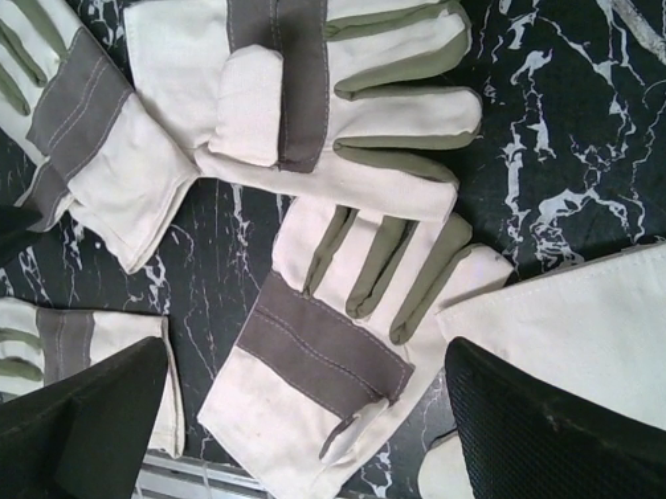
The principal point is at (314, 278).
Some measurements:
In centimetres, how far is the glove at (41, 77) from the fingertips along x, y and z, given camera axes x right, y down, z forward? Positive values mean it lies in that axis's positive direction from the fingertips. (-22.5, -18.7, 28.0)
